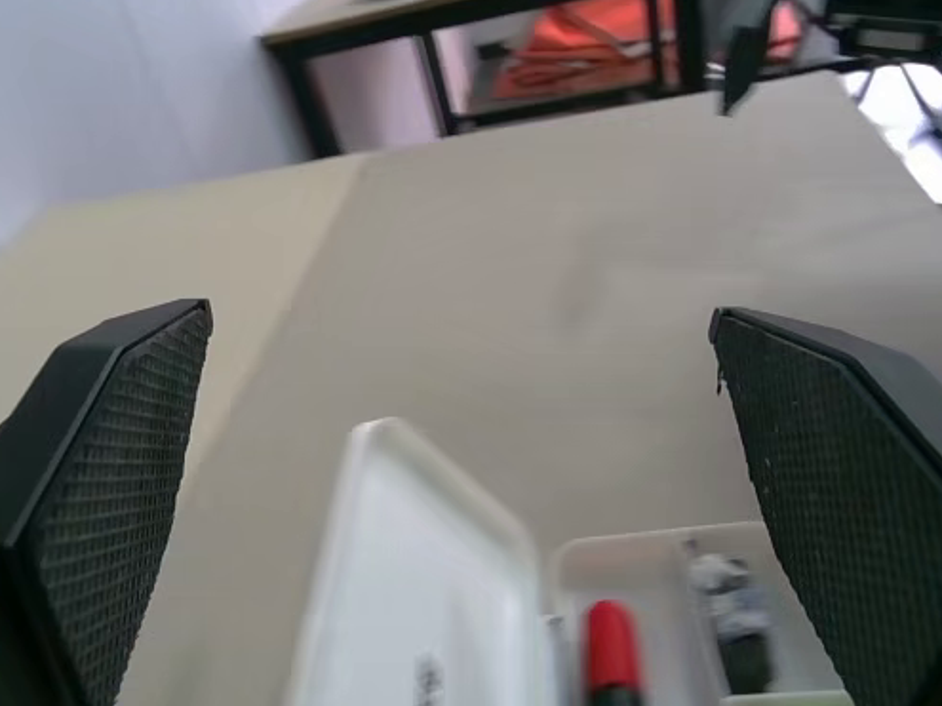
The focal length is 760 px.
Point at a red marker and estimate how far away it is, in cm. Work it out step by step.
Position in the image: (613, 668)
Endpoints: (586, 670), (637, 668)
Span in the image = √((637 − 586)² + (670 − 668)²) = 51 px
True span ≈ 1.5 cm
Depth = focal length × true span ÷ span in the image = 760 × 1.5 ÷ 51 = 22.4 cm
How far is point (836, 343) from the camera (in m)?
0.078
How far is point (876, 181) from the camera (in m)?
0.433
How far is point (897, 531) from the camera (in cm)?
6.7
